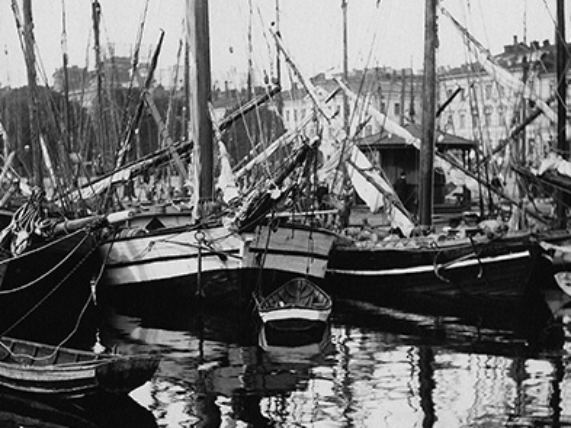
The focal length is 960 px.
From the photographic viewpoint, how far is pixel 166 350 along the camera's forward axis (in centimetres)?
2173

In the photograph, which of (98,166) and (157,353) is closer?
(157,353)

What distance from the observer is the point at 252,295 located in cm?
2572

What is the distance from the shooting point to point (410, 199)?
149ft

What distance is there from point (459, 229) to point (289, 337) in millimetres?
8728

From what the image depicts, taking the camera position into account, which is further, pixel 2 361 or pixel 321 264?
pixel 321 264

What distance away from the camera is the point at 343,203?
33.0 meters

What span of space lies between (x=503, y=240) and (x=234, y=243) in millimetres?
7538

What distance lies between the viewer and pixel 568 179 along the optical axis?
880 inches

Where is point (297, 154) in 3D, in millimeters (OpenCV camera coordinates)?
(308, -1579, 25520)

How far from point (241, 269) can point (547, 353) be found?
8213mm

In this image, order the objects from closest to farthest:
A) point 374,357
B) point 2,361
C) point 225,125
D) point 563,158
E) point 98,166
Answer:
point 2,361 → point 374,357 → point 563,158 → point 225,125 → point 98,166

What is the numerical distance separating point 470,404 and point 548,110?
14.2 meters

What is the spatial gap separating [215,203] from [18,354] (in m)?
9.69

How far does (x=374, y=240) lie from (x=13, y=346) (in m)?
14.3

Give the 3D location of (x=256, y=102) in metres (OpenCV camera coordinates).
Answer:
(-0.93, -3.59, 30.89)

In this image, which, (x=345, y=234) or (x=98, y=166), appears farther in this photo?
(x=98, y=166)

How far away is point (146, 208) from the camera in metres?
31.1

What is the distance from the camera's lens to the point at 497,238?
87.8 ft

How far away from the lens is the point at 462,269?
27475 mm

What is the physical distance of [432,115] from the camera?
30266 millimetres

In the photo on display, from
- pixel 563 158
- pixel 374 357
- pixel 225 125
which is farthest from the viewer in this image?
pixel 225 125

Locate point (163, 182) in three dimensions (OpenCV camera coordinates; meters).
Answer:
(-7.59, -1.99, 59.85)
